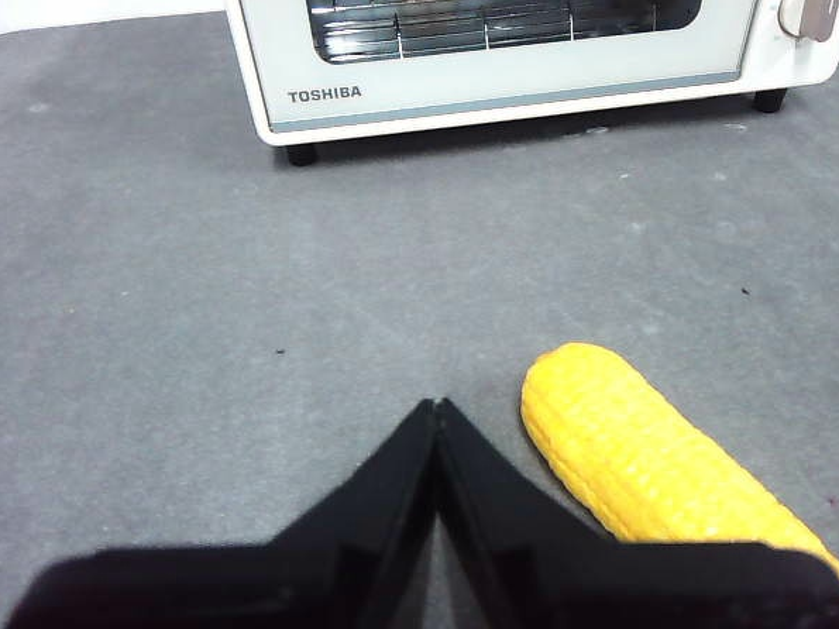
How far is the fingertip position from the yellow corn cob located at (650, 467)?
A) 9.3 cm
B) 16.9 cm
A
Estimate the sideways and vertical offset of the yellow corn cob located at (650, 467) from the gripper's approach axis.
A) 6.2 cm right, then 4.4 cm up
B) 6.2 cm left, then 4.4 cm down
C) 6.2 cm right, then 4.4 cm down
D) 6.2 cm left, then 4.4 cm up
C
